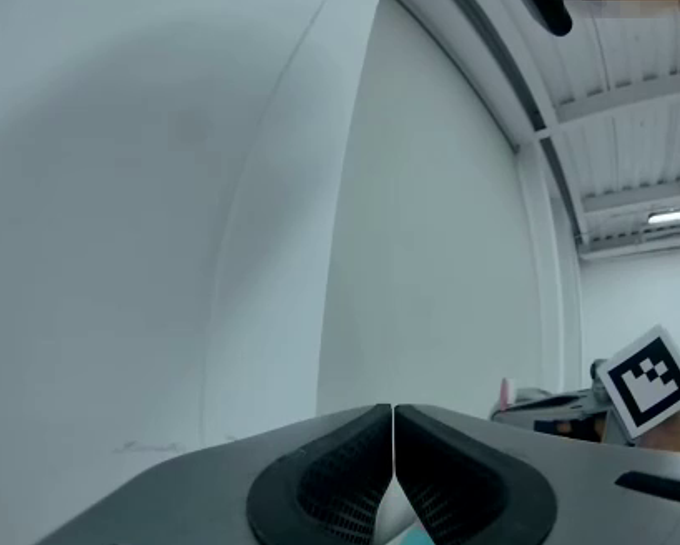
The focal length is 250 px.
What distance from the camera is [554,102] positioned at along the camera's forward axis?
48.37 inches

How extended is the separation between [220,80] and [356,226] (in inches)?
12.83

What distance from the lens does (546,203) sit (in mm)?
1270

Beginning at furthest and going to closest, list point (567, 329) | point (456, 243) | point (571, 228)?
point (571, 228) → point (567, 329) → point (456, 243)

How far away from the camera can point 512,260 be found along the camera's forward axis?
1039mm

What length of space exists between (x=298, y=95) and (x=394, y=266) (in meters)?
0.37

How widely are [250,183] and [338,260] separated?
9.86 inches

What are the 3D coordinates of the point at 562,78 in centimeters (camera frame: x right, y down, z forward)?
(143.0, -136.4, 104.4)

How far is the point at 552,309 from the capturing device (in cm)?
113.3

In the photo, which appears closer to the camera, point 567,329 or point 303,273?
point 303,273

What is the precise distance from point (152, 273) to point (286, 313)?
10.3 cm

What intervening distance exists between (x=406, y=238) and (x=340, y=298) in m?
0.23

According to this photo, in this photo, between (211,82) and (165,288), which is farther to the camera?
(211,82)

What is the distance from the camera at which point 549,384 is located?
1.05m

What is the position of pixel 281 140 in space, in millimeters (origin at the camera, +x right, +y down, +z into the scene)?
(-57, -123, 223)

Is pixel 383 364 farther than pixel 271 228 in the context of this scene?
Yes

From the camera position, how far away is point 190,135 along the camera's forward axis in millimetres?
175

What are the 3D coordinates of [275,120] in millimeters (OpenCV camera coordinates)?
(-65, -143, 220)

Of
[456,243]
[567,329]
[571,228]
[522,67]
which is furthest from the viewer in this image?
[571,228]

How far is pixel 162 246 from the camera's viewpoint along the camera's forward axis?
159 millimetres

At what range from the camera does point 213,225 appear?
0.18 metres

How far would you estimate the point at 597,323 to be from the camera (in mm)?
2685

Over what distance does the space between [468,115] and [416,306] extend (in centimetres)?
101.3
